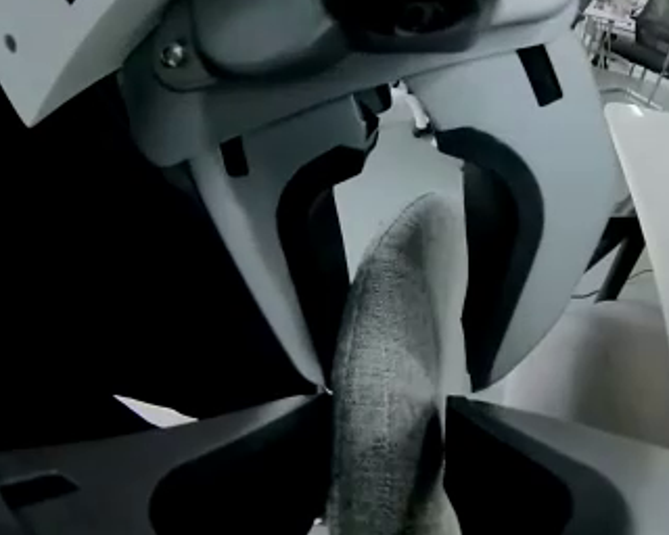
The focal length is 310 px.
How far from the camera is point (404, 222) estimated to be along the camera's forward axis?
0.316 feet

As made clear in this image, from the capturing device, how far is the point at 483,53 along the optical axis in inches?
2.22

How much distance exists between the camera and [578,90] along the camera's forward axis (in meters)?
0.056

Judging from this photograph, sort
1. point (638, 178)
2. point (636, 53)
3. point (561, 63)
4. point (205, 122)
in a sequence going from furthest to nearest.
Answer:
point (636, 53)
point (638, 178)
point (205, 122)
point (561, 63)

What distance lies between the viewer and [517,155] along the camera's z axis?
68 millimetres

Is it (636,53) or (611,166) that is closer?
(611,166)

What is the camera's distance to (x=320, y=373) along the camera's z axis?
0.106 metres

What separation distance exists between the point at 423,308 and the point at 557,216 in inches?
1.83

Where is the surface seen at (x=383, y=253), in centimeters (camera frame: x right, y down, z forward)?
(1.4, -0.4, 9.0)

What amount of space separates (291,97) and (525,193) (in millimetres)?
66

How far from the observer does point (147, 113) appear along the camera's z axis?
7.8 cm

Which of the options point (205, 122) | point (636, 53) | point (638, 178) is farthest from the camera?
point (636, 53)

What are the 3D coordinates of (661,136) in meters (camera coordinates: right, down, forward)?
(0.399, -0.160, 0.244)

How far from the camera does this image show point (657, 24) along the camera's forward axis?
1074 millimetres

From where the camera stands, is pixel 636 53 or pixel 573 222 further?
pixel 636 53

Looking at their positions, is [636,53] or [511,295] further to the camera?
[636,53]

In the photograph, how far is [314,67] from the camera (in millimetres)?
64

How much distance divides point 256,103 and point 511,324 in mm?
101

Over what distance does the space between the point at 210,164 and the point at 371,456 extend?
0.086 m

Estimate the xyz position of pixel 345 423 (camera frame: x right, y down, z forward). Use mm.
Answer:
(2, 35, 68)

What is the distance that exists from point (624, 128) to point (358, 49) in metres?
0.416

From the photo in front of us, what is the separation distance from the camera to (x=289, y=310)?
0.109 meters
